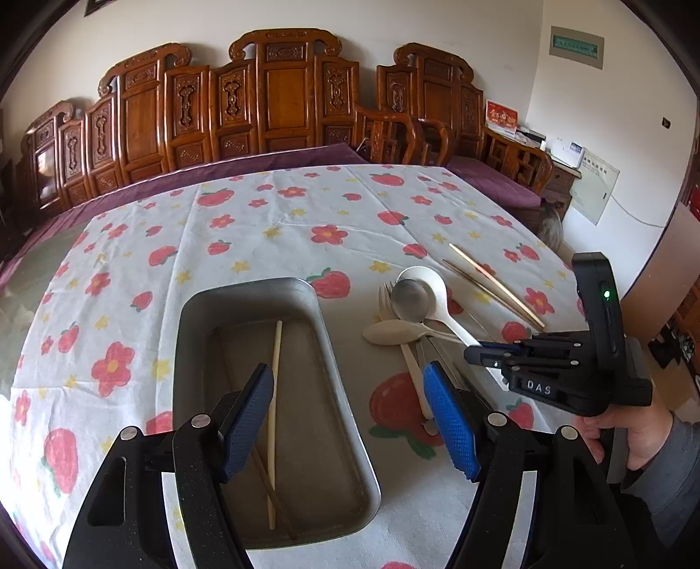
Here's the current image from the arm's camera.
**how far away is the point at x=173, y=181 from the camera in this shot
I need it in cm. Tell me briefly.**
I'd say 82.5 centimeters.

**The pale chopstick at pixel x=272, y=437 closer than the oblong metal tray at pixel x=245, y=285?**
yes

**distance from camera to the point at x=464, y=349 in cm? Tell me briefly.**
Roughly 26.4 centimeters from the viewpoint.

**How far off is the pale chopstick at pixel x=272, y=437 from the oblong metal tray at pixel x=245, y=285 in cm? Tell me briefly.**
That's roughly 13.5 centimeters.

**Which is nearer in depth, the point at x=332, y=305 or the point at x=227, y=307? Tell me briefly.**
The point at x=227, y=307.

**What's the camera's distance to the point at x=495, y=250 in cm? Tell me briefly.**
That's 40.9 centimeters.

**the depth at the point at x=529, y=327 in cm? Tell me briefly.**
Looks like 29.2 centimeters.

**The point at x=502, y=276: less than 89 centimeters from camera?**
yes

